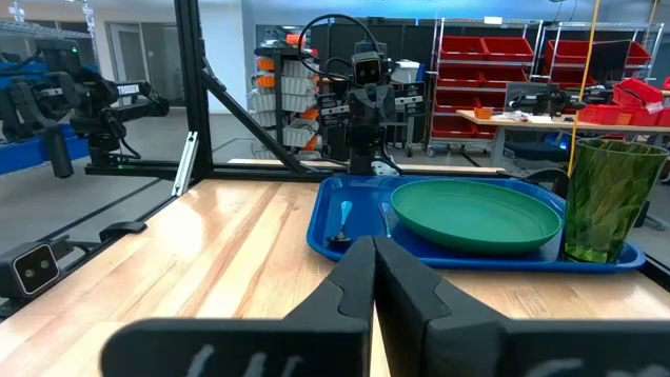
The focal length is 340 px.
The distance between the lens and the surface at (599, 124) is 2.2 metres.
The distance between the lens and the surface at (17, 289) is 0.3 metres.
The distance between the lens and the surface at (103, 302) is 0.4 metres.
The distance between the lens and the surface at (488, 144) is 4.1 metres.
The distance between the lens and the surface at (574, 229) is 0.4 metres.
The distance between the lens and the surface at (253, 98) is 2.6 metres.
